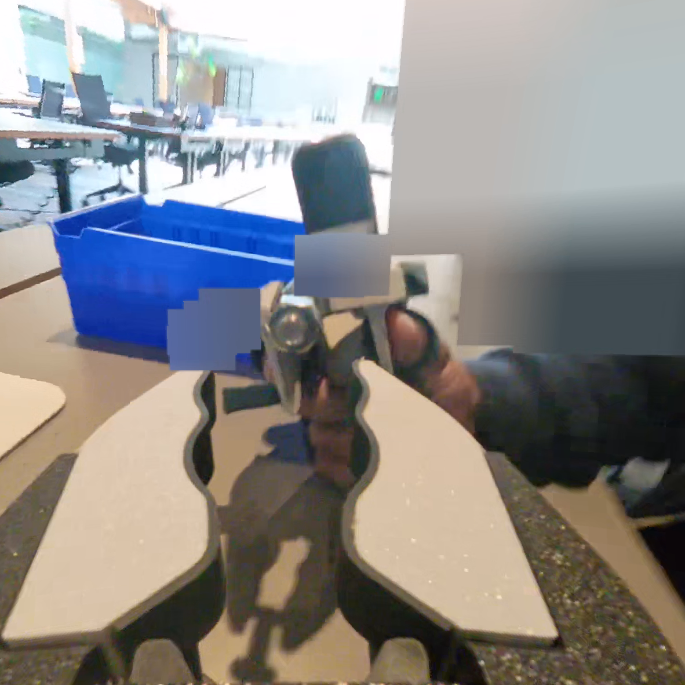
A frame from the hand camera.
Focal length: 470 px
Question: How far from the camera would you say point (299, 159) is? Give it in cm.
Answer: Depth: 28.8 cm.

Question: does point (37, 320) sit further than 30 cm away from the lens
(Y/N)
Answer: Y

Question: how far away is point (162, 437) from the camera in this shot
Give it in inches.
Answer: Estimated at 3.5 in.

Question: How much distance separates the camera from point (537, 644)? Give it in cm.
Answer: Roughly 5.9 cm from the viewpoint.

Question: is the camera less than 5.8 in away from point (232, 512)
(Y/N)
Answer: N

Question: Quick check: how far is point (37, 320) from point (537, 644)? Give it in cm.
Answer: Approximately 50.4 cm.

